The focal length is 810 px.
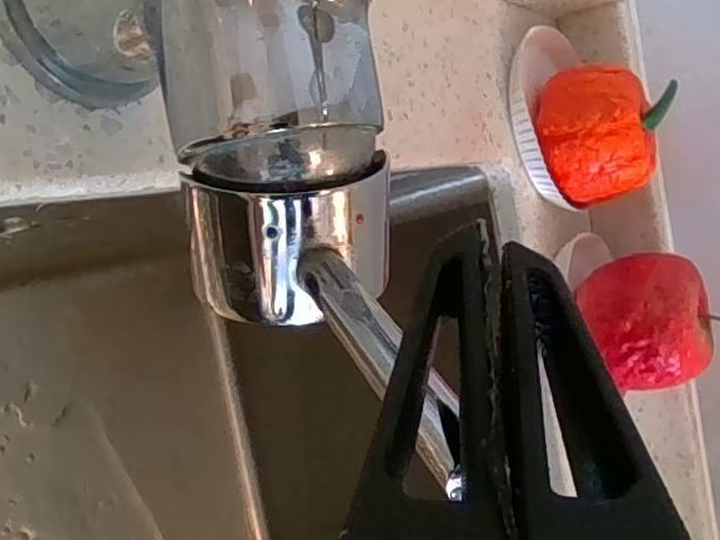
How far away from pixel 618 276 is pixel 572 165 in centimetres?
6.9

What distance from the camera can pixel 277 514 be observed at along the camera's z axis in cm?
54.1

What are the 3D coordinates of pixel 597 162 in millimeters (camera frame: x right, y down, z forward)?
(137, -61, 464)

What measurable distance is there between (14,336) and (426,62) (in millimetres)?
243

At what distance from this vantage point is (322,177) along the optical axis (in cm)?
20.4

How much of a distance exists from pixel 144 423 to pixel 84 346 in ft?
0.194

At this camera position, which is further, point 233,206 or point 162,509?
point 162,509

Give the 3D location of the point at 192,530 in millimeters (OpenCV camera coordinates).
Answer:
(-99, 156, 493)

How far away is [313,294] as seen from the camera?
0.668 ft

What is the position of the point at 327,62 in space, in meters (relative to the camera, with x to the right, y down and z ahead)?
(-0.007, -0.051, 0.204)

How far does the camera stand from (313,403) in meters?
0.520

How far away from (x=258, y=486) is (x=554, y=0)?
0.362 meters

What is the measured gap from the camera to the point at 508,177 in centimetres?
44.0

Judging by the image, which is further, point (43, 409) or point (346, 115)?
point (43, 409)

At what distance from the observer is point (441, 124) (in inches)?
14.92

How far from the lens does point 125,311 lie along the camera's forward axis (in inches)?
18.73

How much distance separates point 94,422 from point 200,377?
82 mm

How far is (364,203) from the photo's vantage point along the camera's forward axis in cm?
20.9

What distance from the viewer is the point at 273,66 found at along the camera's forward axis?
19.9 centimetres
